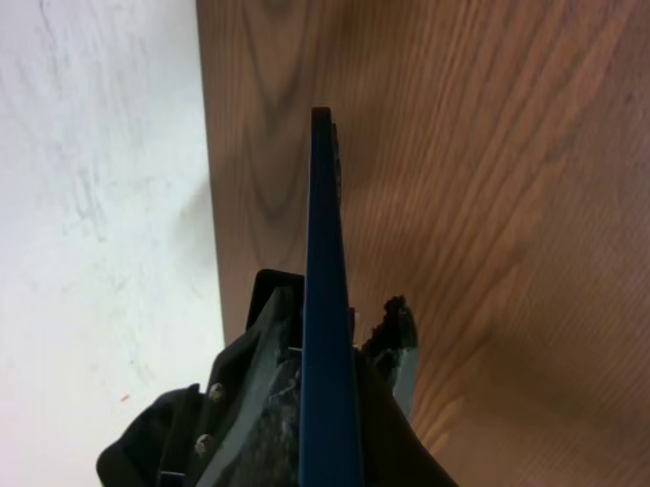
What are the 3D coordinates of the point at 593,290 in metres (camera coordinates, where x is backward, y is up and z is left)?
(-0.302, -0.032, -0.184)

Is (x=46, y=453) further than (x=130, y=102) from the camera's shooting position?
Yes

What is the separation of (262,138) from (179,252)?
0.619 feet

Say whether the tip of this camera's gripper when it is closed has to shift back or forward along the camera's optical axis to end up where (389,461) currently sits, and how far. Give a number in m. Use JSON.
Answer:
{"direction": "back", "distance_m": 0.036}

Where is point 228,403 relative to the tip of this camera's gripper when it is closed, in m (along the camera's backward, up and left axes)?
(-0.067, -0.025, 0.034)

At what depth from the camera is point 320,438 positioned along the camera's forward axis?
6.8 cm

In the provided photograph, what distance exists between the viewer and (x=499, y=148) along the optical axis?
299 millimetres

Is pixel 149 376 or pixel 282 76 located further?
pixel 149 376

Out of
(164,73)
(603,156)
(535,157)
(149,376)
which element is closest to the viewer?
(603,156)

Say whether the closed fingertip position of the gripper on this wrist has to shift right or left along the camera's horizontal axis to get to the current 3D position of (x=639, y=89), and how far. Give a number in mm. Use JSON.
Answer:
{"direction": "right", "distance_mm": 172}

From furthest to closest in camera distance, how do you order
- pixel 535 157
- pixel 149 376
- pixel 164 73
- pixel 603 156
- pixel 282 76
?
pixel 149 376
pixel 164 73
pixel 282 76
pixel 535 157
pixel 603 156

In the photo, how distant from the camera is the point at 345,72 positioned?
34.6 cm

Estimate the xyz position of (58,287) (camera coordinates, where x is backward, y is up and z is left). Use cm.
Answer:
(-42.6, -4.3, 26.2)

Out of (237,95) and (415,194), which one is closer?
(415,194)

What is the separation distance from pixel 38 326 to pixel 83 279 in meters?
0.060

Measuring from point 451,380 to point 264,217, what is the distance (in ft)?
0.844

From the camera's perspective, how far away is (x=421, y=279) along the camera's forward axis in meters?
0.391

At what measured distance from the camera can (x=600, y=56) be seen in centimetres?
24.2

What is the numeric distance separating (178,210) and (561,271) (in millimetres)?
391

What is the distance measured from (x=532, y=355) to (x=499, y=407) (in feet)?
0.253

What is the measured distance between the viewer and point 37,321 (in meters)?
0.422

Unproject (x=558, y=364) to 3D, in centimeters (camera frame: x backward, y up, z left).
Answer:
(-34.4, -9.5, -18.2)

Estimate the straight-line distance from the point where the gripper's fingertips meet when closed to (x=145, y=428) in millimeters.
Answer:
194

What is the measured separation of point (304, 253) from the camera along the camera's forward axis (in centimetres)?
47.5

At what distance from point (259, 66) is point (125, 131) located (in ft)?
0.462

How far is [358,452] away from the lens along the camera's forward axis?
0.068 meters

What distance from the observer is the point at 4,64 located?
0.313 metres
